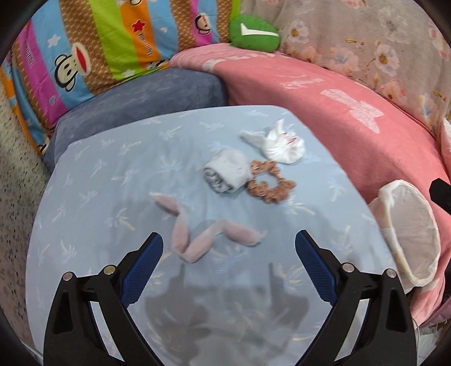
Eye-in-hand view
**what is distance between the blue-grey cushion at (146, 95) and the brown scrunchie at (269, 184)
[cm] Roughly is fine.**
55 centimetres

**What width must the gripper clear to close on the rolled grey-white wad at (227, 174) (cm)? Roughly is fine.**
6 centimetres

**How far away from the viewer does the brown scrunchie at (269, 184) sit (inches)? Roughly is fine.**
10 inches

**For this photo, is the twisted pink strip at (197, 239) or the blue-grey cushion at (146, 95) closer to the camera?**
The twisted pink strip

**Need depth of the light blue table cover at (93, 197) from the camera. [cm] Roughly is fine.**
23 centimetres

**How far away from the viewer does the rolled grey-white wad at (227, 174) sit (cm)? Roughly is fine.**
22 centimetres

